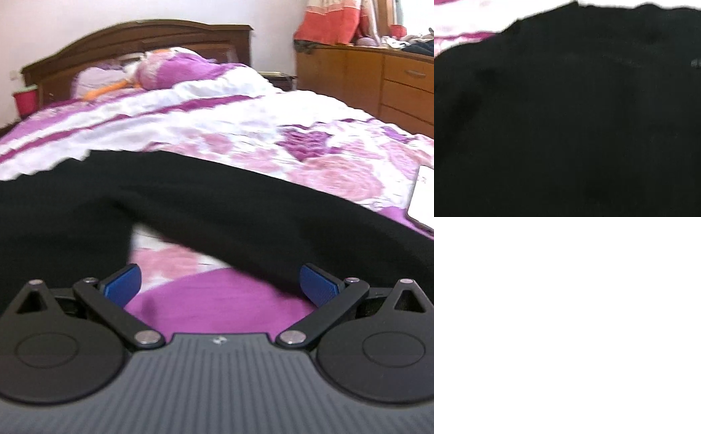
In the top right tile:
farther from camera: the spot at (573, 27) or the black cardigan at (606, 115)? The spot at (573, 27).
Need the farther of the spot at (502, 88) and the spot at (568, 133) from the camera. The spot at (502, 88).
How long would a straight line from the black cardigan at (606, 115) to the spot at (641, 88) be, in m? 0.039 m.
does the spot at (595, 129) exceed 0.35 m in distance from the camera No.
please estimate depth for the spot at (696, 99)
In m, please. 0.211 m.
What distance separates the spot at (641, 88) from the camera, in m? 0.229 m.
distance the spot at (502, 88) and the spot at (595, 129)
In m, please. 0.092 m.
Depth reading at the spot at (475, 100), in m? 0.241 m.
